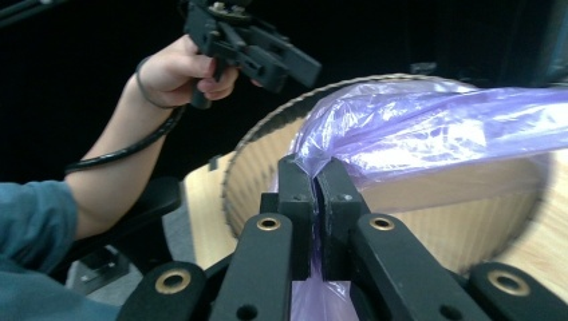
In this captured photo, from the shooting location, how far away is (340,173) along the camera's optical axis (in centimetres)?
9.0

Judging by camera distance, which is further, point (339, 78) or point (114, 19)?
point (339, 78)

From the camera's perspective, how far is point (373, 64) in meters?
1.538

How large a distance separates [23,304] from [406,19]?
1.683 meters

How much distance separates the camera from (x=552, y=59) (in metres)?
1.311

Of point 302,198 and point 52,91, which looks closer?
point 302,198

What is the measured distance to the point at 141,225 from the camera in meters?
0.478

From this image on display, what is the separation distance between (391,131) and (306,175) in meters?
0.044

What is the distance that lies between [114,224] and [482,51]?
165.7 centimetres

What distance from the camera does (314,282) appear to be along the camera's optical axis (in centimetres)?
8.7

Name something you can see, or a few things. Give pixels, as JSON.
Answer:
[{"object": "purple film", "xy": [430, 127]}]

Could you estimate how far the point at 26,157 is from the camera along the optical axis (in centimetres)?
117.7

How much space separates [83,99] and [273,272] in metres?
1.353

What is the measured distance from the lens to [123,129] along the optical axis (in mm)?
367

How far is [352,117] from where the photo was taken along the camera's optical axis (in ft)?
0.389

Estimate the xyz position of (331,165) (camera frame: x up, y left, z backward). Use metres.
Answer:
(-0.002, -0.016, -0.096)

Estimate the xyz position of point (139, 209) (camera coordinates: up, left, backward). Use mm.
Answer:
(-81, 234, -474)

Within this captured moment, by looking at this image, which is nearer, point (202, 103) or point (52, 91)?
point (202, 103)
